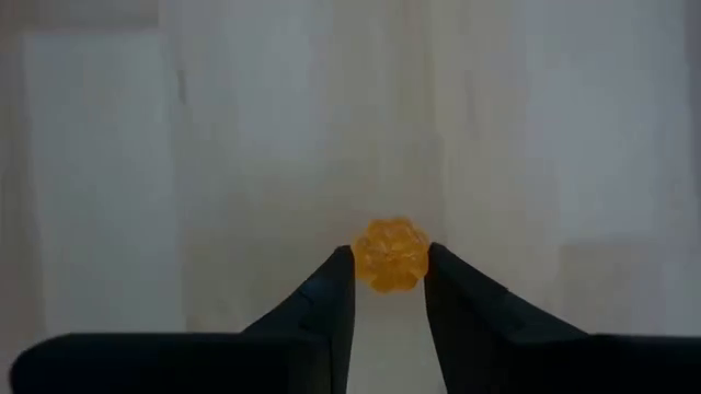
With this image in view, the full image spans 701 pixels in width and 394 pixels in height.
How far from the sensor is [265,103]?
0.12 metres

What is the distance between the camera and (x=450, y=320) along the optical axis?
0.08m

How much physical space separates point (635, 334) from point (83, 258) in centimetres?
20.3

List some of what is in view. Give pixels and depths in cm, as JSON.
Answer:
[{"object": "orange trinket", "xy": [391, 254], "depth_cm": 9.9}]

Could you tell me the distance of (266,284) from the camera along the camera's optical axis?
0.388 ft

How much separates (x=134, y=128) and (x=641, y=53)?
0.625 feet

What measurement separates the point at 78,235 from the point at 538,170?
0.522 feet

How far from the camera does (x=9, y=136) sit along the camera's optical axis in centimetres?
10.6

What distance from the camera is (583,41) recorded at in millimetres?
137

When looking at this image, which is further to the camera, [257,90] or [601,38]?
[601,38]

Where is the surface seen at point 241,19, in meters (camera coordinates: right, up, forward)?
(-0.037, 0.059, 0.117)

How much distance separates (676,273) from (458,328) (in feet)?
0.43

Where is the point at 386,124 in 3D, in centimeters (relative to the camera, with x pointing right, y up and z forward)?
(1.1, 2.6, 12.5)

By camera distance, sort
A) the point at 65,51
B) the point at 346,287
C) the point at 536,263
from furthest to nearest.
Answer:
the point at 536,263, the point at 65,51, the point at 346,287

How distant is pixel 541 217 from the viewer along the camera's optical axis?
134 mm

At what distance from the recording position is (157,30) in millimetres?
112

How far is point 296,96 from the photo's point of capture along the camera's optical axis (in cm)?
12.0

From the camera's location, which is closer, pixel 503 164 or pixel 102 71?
pixel 102 71
